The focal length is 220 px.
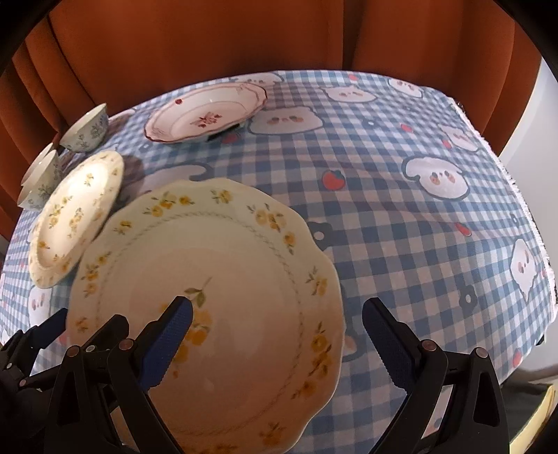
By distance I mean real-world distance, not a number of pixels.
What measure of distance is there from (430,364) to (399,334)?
0.83 inches

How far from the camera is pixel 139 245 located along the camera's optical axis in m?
0.157

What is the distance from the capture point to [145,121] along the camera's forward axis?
12.08 inches

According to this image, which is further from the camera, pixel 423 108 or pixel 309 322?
pixel 423 108

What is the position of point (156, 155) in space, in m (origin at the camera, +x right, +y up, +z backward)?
(-0.163, 0.113, -0.241)

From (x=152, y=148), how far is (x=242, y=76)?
25.0 centimetres

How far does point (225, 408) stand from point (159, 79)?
56.4 centimetres

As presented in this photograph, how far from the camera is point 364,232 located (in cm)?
17.2

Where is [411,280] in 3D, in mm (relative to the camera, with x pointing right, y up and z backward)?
(109, -34, -149)

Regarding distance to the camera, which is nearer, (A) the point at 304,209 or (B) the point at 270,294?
(B) the point at 270,294

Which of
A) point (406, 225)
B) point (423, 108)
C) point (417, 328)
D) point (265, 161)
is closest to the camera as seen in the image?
point (417, 328)

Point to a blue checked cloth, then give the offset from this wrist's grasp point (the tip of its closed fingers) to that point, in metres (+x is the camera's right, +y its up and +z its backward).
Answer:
(400,209), offset (0.118, 0.066, -0.053)

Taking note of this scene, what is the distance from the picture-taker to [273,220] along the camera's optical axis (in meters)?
0.146

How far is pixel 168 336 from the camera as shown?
8.0cm

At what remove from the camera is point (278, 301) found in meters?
0.135

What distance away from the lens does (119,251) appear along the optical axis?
150 millimetres

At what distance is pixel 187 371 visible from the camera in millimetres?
118

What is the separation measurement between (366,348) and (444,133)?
0.377 meters
